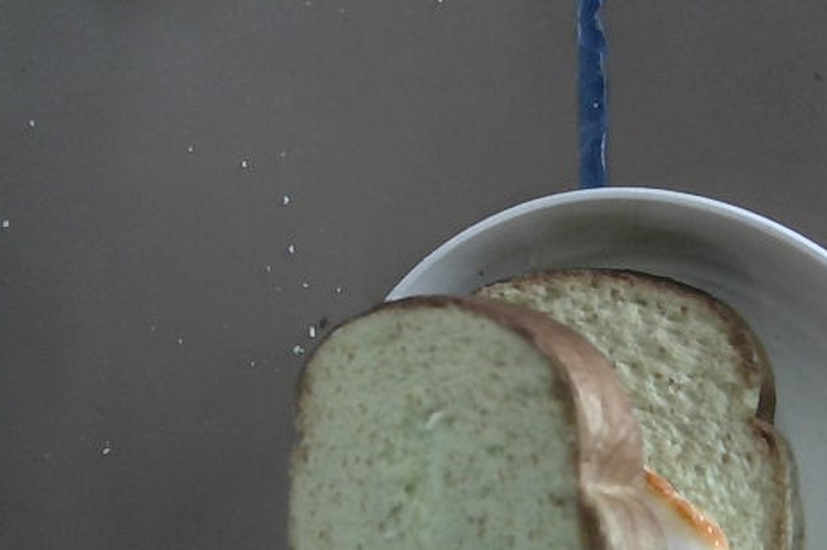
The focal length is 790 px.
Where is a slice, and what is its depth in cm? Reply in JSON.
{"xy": [475, 531], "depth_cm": 14.2}
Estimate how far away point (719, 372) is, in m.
0.199
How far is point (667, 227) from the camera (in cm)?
21.1
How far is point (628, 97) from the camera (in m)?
0.240
